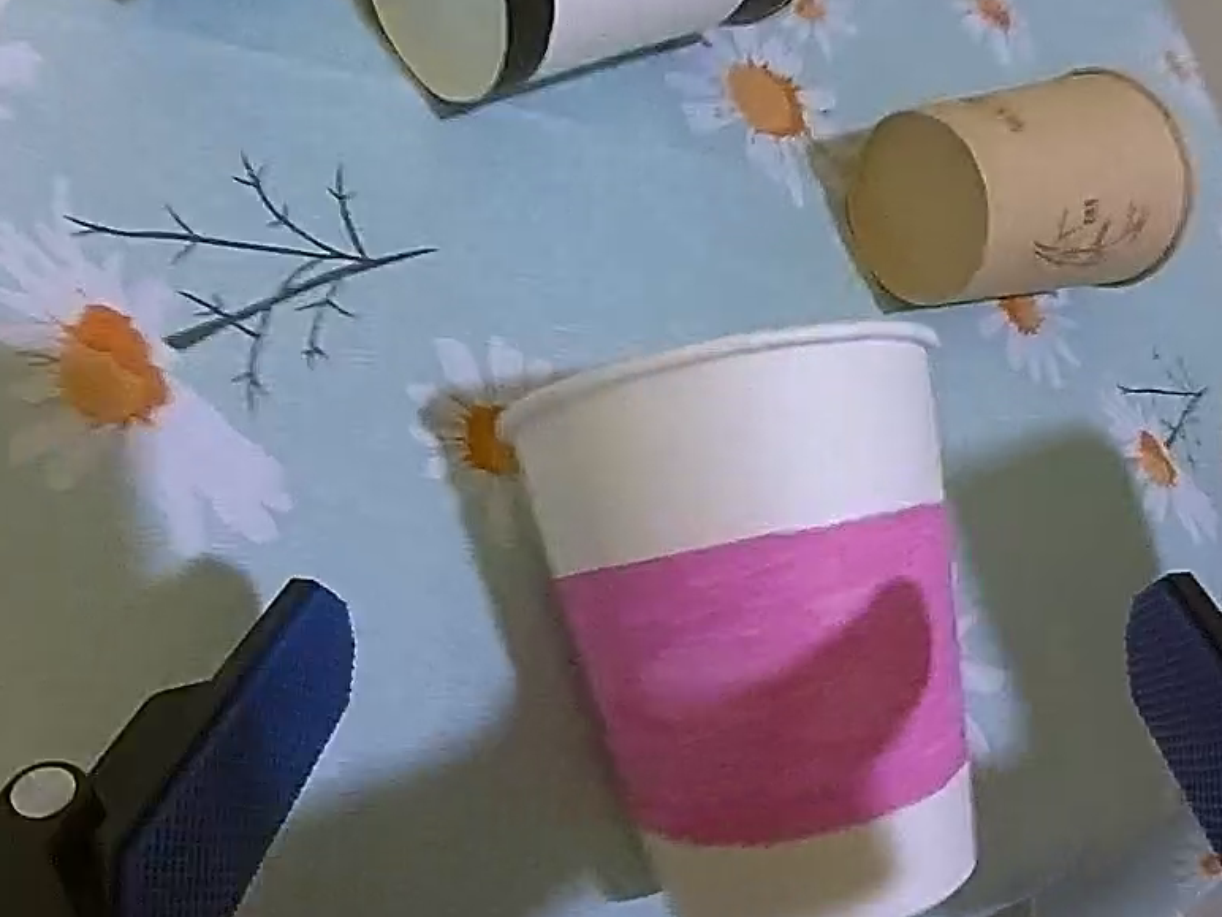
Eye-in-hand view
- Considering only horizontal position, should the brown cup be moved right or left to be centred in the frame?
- Left.
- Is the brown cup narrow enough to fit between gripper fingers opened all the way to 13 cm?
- Yep.
